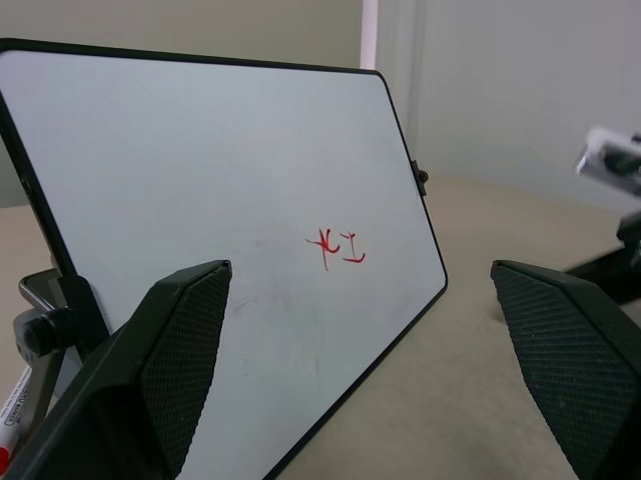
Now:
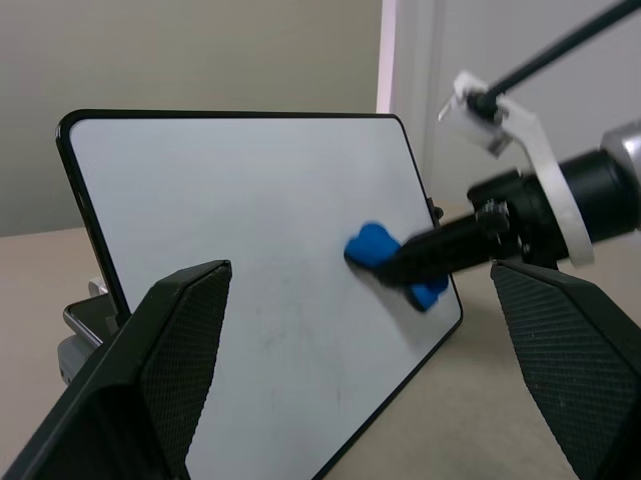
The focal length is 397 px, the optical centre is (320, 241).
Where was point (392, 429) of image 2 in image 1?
[374, 397]
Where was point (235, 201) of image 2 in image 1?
[200, 155]
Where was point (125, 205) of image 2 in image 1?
[68, 154]
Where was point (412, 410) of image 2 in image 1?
[395, 378]
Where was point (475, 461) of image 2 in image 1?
[460, 427]
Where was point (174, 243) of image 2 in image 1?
[129, 199]
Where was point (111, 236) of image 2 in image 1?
[52, 189]
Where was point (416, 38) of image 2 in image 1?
[399, 0]
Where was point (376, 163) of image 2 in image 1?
[356, 121]
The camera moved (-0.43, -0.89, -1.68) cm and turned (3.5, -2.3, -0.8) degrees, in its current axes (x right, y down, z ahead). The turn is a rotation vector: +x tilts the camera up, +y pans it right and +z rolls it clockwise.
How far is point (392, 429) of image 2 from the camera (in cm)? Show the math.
Same point in image 1: (374, 397)
Lens distortion: small
Without the rotation = (374, 397) rotated by (-3.5, 2.3, 0.8) degrees = (390, 428)
Parallax in x = 390 - 392 = -2 px, too small to triangulate
Estimated depth ≈ 24.5 cm
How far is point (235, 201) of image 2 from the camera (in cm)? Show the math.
Same point in image 1: (200, 155)
Lens distortion: small
Without the rotation = (200, 155) rotated by (-3.5, 2.3, 0.8) degrees = (219, 179)
Parallax in y = 179 - 201 = -22 px
Pixels from centre = 179 - 241 = -62 px
Depth = (focal length * move down - pixels from centre * move ahead) / parallax = (397 * (-0.89) - (-62) * (-1.68)) / (-22) = (-353.33 - 104.16) / (-22) = -457.49 / (-22) = 20.8 cm
